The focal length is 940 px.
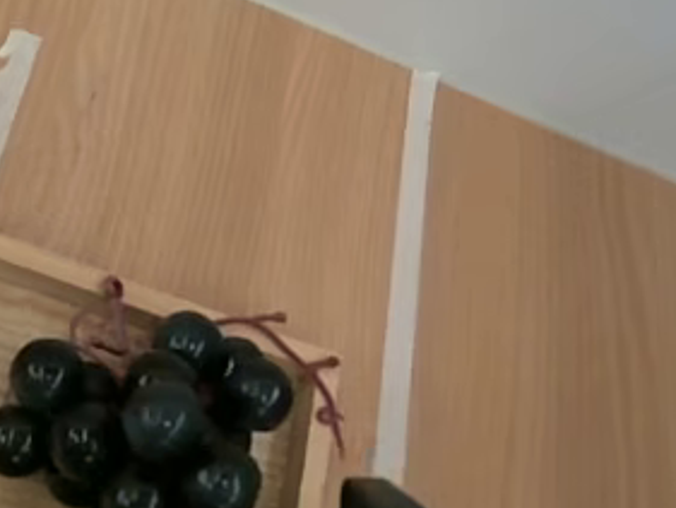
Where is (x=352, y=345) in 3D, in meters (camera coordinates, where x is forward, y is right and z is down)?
(0.344, 0.004, 0.033)

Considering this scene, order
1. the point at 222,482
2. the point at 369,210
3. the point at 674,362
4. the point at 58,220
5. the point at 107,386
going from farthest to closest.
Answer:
the point at 674,362, the point at 369,210, the point at 58,220, the point at 107,386, the point at 222,482

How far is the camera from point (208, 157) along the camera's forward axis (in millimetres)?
346

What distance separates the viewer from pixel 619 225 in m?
0.436

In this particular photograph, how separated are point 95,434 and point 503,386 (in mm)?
184

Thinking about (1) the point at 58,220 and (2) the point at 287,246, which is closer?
(1) the point at 58,220

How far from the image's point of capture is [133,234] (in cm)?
31.8

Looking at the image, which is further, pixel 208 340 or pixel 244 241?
pixel 244 241

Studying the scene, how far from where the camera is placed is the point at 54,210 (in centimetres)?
30.7

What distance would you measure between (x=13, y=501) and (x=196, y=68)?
0.593 ft

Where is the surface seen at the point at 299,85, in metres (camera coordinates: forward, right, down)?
(0.381, -0.016, -0.068)

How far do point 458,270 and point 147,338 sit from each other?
14.0cm

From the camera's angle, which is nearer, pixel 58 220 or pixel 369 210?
pixel 58 220

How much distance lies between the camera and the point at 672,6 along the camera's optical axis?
0.374 metres

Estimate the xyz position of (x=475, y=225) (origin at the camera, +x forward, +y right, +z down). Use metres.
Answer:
(0.396, 0.054, -0.012)

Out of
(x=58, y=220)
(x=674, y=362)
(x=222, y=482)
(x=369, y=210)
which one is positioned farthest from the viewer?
(x=674, y=362)

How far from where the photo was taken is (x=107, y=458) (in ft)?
0.769

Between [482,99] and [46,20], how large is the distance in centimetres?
19.5

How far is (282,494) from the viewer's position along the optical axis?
29.2 cm

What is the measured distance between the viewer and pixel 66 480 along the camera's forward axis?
0.247 metres

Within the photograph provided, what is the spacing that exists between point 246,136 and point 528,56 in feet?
0.416

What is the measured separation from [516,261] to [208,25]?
0.158m

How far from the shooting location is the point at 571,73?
410 mm
